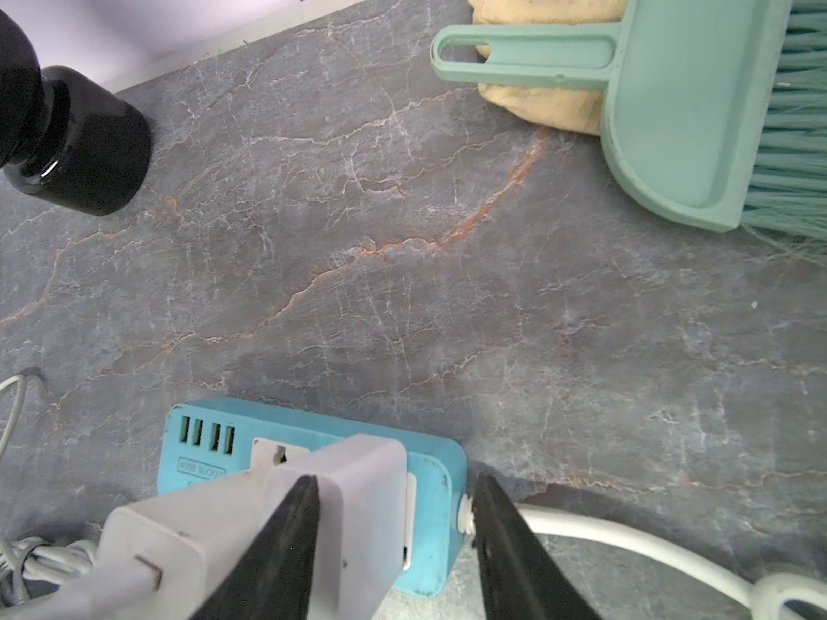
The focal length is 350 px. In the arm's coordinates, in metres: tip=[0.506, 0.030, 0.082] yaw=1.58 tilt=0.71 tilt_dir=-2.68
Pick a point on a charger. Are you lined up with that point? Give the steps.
Charger: pixel (357, 466)
Where the gripper would land, going straight down: (432, 461)
Gap right in the image ≈ -0.011 m
Gap up in the image ≈ 0.007 m
Image right, in the arm's axes = (cos(yaw), sin(yaw)) = (cos(1.58), sin(1.58)) = (-0.009, 1.000)
Image up, in the arm's axes = (-sin(yaw), cos(yaw)) = (-1.000, -0.009)
Move = gap right × image right + gap up × image up = -0.011 × (-0.009, 1.000) + 0.007 × (-1.000, -0.009) = (-0.007, -0.011) m
New position = tip + move = (0.506, 0.030) + (-0.007, -0.011) = (0.499, 0.019) m
Length of the move = √((-0.007)² + (-0.011)²) = 0.013 m
Lined up (within 0.02 m)? 0.013 < 0.02, so yes
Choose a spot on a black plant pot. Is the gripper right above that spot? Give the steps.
Black plant pot: pixel (71, 145)
Where the gripper would land, going straight down: (432, 461)
Gap right in the image ≈ -0.243 m
Gap up in the image ≈ 0.170 m
Image right, in the arm's axes = (cos(yaw), sin(yaw)) = (cos(1.58), sin(1.58)) = (-0.009, 1.000)
Image up, in the arm's axes = (-sin(yaw), cos(yaw)) = (-1.000, -0.009)
Move = gap right × image right + gap up × image up = -0.243 × (-0.009, 1.000) + 0.170 × (-1.000, -0.009) = (-0.168, -0.245) m
New position = tip + move = (0.506, 0.030) + (-0.168, -0.245) = (0.338, -0.215) m
Length of the move = √((-0.168)² + (-0.245)²) = 0.297 m
Lined up (within 0.02 m)? 0.297 ≥ 0.02, so no
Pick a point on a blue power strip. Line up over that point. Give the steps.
Blue power strip: pixel (195, 455)
Where the gripper would land, going straight down: (432, 461)
Gap right in the image ≈ -0.125 m
Gap up in the image ≈ -0.010 m
Image right, in the arm's axes = (cos(yaw), sin(yaw)) = (cos(1.58), sin(1.58)) = (-0.009, 1.000)
Image up, in the arm's axes = (-sin(yaw), cos(yaw)) = (-1.000, -0.009)
Move = gap right × image right + gap up × image up = -0.125 × (-0.009, 1.000) + (-0.010) × (-1.000, -0.009) = (0.011, -0.125) m
New position = tip + move = (0.506, 0.030) + (0.011, -0.125) = (0.517, -0.095) m
Length of the move = √(0.011² + (-0.125)²) = 0.125 m
Lined up before moving (within 0.02 m)? 0.125 ≥ 0.02, so no
